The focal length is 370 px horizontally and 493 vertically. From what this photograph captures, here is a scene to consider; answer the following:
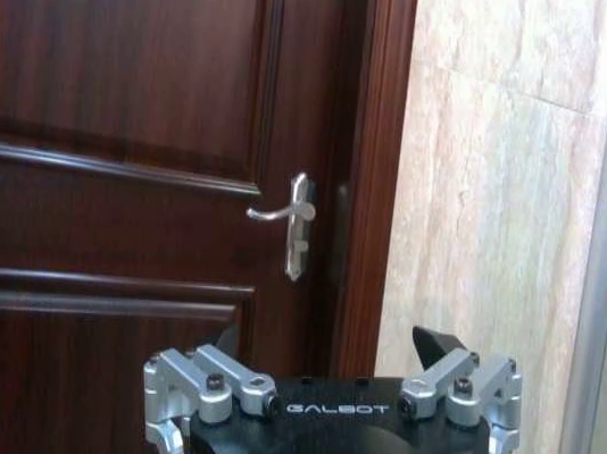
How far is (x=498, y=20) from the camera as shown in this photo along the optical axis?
638 mm

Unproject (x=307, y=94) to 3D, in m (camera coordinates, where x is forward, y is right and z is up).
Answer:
(0.643, 0.007, 0.173)

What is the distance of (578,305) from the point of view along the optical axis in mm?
757

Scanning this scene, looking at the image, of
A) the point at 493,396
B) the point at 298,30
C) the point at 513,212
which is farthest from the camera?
the point at 513,212

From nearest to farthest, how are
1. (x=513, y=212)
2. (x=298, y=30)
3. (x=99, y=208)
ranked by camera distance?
1. (x=99, y=208)
2. (x=298, y=30)
3. (x=513, y=212)

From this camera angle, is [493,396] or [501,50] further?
[501,50]

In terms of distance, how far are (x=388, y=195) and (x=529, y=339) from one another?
0.40m

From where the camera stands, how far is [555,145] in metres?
0.70

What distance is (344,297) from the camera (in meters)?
0.59

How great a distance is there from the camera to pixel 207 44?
0.59 meters

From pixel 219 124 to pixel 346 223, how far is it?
0.24 meters

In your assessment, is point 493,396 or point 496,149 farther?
point 496,149

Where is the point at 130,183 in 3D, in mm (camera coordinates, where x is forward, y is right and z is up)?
(574, -267, 51)

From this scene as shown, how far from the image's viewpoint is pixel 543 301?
72.8 centimetres

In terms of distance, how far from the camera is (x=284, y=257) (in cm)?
65.7

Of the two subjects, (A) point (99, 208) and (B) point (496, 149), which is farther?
(B) point (496, 149)

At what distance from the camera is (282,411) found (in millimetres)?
130

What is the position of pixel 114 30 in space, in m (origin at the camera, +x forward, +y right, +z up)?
(0.549, -0.282, 0.221)

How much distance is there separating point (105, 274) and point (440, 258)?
1.801 ft

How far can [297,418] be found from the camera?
0.418 feet

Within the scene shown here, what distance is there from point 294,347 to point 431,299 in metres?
0.25

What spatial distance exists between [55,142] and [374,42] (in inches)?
19.15

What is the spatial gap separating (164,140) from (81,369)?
0.29 meters
